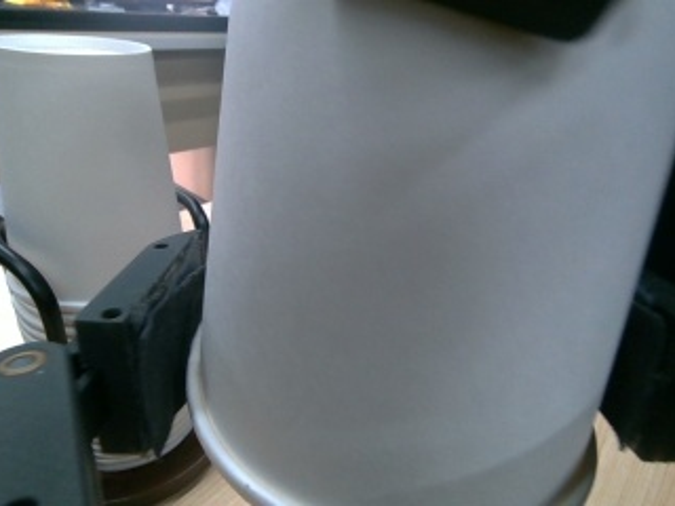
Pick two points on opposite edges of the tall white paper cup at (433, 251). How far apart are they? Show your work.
Physical size ≈ 6.1 cm
Edges: (212, 249), (643, 253)
Size in pixels = √((643 − 212)² + (253 − 249)²) = 431 px
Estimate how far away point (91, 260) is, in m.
0.170
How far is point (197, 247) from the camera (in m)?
0.096
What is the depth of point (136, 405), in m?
0.072
